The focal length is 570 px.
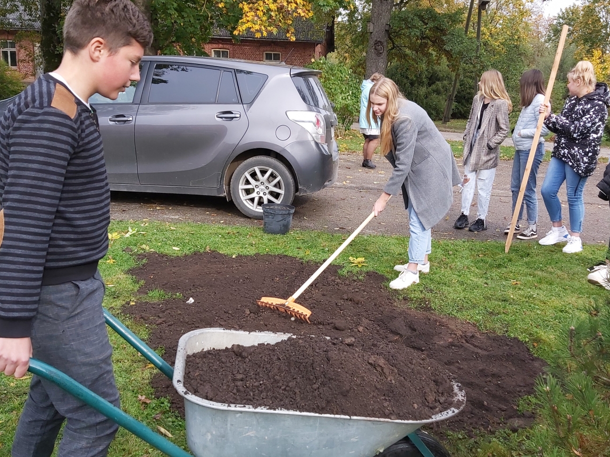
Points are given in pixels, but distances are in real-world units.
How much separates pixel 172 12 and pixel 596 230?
1286 cm

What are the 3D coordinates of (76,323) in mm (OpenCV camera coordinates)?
(-801, 336, 2060)

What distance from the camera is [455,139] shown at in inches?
771

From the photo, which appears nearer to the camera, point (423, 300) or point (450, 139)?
point (423, 300)

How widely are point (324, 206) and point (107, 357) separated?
650cm

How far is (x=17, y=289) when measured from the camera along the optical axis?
182 centimetres

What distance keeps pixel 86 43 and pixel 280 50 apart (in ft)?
116

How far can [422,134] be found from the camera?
16.8 feet

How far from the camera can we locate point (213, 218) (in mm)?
7587

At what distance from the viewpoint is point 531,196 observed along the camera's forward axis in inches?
275

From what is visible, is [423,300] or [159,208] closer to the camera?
[423,300]

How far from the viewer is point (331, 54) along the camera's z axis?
26410 mm

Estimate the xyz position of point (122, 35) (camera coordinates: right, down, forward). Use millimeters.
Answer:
(-616, -654, 1973)

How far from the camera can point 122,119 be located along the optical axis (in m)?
7.40

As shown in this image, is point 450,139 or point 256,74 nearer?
point 256,74

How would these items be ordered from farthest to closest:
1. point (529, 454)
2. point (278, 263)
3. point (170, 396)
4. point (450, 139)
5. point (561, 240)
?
1. point (450, 139)
2. point (561, 240)
3. point (278, 263)
4. point (170, 396)
5. point (529, 454)

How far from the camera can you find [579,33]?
40.9 meters

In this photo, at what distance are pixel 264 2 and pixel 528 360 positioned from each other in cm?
1627

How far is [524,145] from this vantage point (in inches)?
271

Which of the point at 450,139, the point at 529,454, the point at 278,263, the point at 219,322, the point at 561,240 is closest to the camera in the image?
the point at 529,454

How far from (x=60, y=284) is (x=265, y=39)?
35.0 metres

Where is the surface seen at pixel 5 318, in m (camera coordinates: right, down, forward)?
(-0.93, 0.28, 1.83)

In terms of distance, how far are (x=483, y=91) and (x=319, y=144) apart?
7.08 feet
